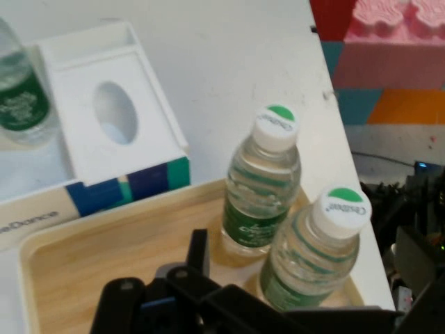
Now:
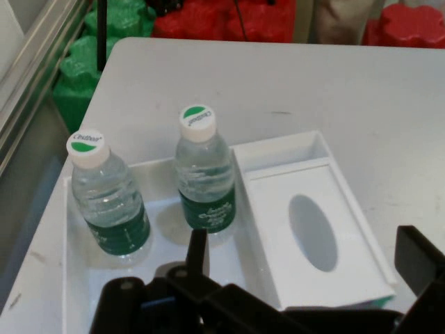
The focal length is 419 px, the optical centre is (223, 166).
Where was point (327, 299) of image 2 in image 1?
[124, 167]
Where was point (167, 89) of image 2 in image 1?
out of view
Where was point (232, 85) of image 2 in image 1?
out of view
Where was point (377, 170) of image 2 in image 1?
[201, 65]
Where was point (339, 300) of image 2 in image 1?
[135, 166]
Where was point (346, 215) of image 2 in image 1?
[149, 95]
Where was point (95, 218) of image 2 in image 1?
out of view
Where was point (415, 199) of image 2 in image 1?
[233, 87]
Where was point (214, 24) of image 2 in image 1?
out of view
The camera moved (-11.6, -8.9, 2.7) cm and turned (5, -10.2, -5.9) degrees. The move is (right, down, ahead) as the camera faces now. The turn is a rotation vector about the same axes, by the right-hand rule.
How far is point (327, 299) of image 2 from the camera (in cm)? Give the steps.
Same point in image 1: (124, 167)
Lens distortion: small
With the camera's turn undone = (124, 167) rotated by (-5, 10.2, 5.9) degrees = (199, 197)
Disparity in x = 199 - 327 = -128 px
Pixels from centre = 199 - 223 = -24 px
Depth = (focal length · move right - pixels from centre · move ahead) / disparity = (419 · (-11.6) - (-24) · 2.7) / (-128) = (-4860.4 - (-64.8)) / (-128) = -4795.6 / (-128) = 37.5 cm
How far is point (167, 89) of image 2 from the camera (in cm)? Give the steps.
Same point in image 1: out of view, so can't triangulate
Depth by eye ≈ 66.5 cm
